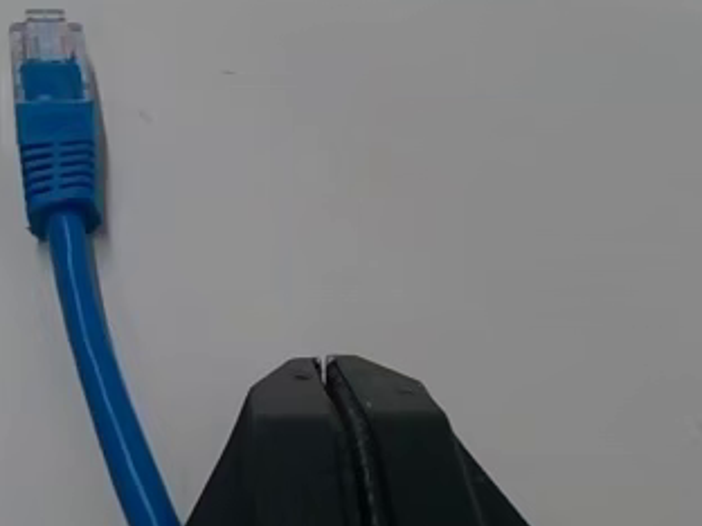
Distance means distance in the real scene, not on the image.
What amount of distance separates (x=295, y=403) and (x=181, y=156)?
6.9 cm

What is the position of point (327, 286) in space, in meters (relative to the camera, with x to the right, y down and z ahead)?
(-0.004, 0.003, 0.127)

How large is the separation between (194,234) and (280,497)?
6.7 centimetres

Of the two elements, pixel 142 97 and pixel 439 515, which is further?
pixel 142 97

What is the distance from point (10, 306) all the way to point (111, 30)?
2.42 inches

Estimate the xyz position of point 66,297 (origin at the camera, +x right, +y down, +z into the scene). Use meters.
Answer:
(-0.037, 0.005, 0.113)

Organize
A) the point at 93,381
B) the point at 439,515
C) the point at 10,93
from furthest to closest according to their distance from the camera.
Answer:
the point at 10,93 > the point at 93,381 > the point at 439,515

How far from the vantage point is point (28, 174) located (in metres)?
0.120

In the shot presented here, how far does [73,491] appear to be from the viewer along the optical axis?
99 millimetres

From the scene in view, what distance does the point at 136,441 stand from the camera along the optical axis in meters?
0.102

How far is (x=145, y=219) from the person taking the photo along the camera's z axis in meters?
0.129

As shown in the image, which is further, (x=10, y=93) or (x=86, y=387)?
(x=10, y=93)

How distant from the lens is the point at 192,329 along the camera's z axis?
0.117 m

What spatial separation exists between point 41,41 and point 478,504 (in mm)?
109

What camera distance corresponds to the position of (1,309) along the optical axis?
11.4 cm

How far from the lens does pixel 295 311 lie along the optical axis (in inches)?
4.83

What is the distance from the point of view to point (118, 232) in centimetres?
12.6
